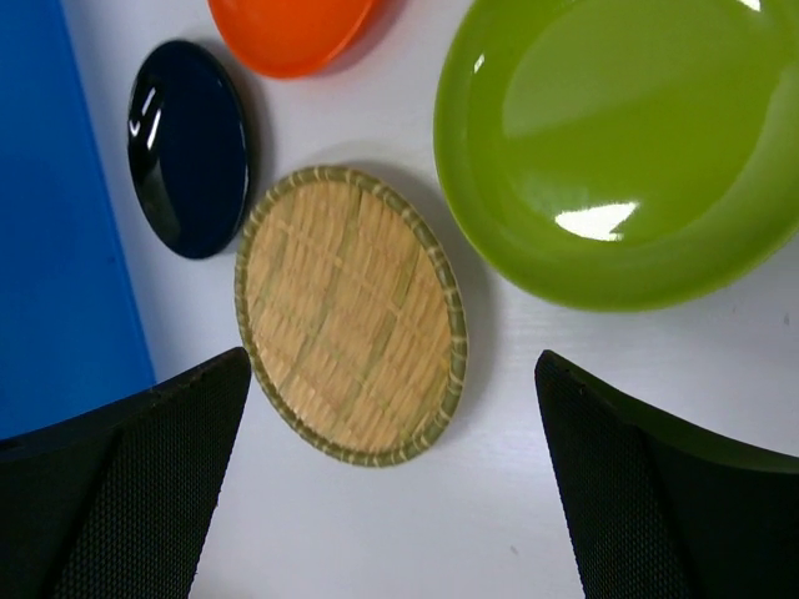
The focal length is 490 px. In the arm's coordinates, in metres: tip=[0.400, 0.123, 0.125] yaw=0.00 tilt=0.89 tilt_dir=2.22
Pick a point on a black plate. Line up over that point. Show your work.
Black plate: at (187, 131)
Where the gripper would land: (532, 300)
Error right in the image ≈ -0.257 m
Error up in the image ≈ 0.093 m
Image right, in the arm's axes = (cos(yaw), sin(yaw)) = (cos(0.00), sin(0.00)) = (1.000, 0.000)
Image up, in the arm's axes = (-sin(yaw), cos(yaw)) = (0.000, 1.000)
Move = error right × image right + error up × image up = -0.257 × (1.000, 0.000) + 0.093 × (0.000, 1.000) = (-0.257, 0.093) m
Target = tip + move = (0.400, 0.123) + (-0.257, 0.093) = (0.143, 0.216) m
Distance to move = √((-0.257)² + 0.093²) = 0.273 m
Lined up already (within 0.02 m)? 0.273 ≥ 0.02, so no
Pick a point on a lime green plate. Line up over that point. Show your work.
Lime green plate: at (617, 136)
Where the gripper would land: (532, 300)
Error right in the image ≈ 0.035 m
Error up in the image ≈ 0.071 m
Image right, in the arm's axes = (cos(yaw), sin(yaw)) = (cos(0.00), sin(0.00)) = (1.000, 0.000)
Image up, in the arm's axes = (-sin(yaw), cos(yaw)) = (0.000, 1.000)
Move = error right × image right + error up × image up = 0.035 × (1.000, 0.000) + 0.071 × (0.000, 1.000) = (0.035, 0.071) m
Target = tip + move = (0.400, 0.123) + (0.035, 0.071) = (0.435, 0.194) m
Distance to move = √(0.035² + 0.071²) = 0.079 m
Lined up already (within 0.02 m)? 0.079 ≥ 0.02, so no
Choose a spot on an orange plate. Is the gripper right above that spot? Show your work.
Orange plate: at (284, 38)
Where the gripper would land: (532, 300)
Error right in the image ≈ -0.150 m
Error up in the image ≈ 0.137 m
Image right, in the arm's axes = (cos(yaw), sin(yaw)) = (cos(0.00), sin(0.00)) = (1.000, 0.000)
Image up, in the arm's axes = (-sin(yaw), cos(yaw)) = (0.000, 1.000)
Move = error right × image right + error up × image up = -0.150 × (1.000, 0.000) + 0.137 × (0.000, 1.000) = (-0.150, 0.137) m
Target = tip + move = (0.400, 0.123) + (-0.150, 0.137) = (0.250, 0.260) m
Distance to move = √((-0.150)² + 0.137²) = 0.203 m
Lined up (within 0.02 m)? 0.203 ≥ 0.02, so no
